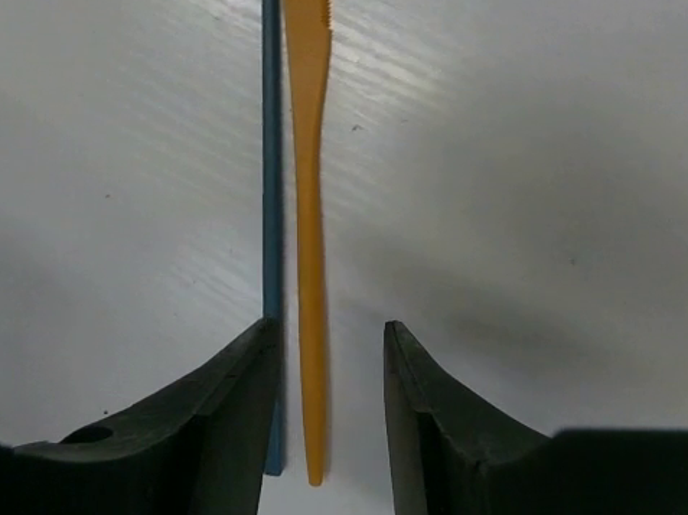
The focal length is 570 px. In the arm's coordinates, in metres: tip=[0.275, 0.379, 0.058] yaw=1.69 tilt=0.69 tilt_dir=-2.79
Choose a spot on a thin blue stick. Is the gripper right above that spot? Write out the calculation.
Thin blue stick: pixel (271, 75)
Going straight down, the gripper lands at: (355, 293)
Offset right in the image ≈ -0.026 m
Offset up in the image ≈ 0.070 m
Image right, in the arm's axes = (cos(yaw), sin(yaw)) = (cos(1.69), sin(1.69)) = (-0.119, 0.993)
Image up, in the arm's axes = (-sin(yaw), cos(yaw)) = (-0.993, -0.119)
Move = offset right × image right + offset up × image up = -0.026 × (-0.119, 0.993) + 0.070 × (-0.993, -0.119) = (-0.066, -0.034) m
Target = tip + move = (0.275, 0.379) + (-0.066, -0.034) = (0.209, 0.345) m
Distance to move = √((-0.066)² + (-0.034)²) = 0.074 m
Lined up (within 0.02 m)? 0.074 ≥ 0.02, so no
